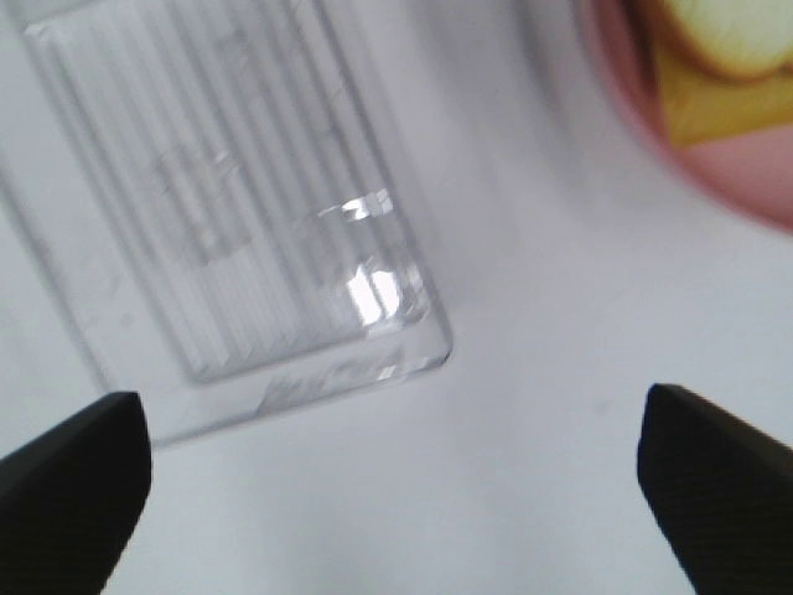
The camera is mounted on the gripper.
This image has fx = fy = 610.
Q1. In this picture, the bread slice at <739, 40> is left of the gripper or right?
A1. right

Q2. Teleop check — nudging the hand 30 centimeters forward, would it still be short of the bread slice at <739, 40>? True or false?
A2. False.

